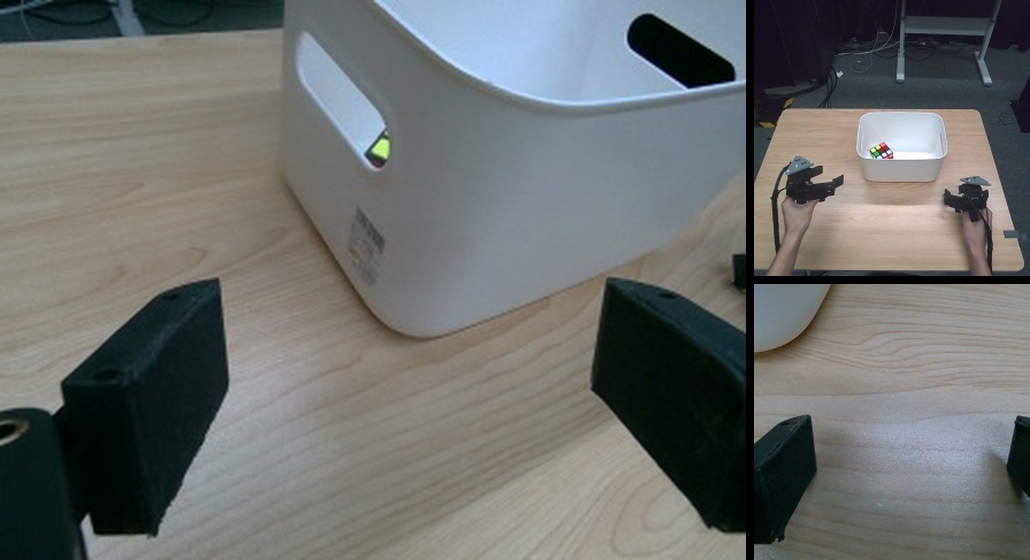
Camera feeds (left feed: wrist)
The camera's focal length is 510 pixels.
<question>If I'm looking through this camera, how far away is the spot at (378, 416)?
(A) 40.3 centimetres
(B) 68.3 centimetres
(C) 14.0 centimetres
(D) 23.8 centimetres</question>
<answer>(D)</answer>
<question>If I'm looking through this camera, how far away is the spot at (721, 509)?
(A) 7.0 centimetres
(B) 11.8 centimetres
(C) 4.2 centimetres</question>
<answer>(A)</answer>
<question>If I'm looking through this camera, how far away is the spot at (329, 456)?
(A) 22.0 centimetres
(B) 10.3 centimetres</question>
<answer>(A)</answer>
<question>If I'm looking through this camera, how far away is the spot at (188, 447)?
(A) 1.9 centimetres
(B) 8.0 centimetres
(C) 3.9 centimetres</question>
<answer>(B)</answer>
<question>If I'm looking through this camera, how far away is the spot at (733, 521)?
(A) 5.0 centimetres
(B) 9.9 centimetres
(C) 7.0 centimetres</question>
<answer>(C)</answer>
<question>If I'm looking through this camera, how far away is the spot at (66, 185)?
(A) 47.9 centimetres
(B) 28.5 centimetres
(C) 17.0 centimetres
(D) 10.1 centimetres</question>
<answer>(B)</answer>
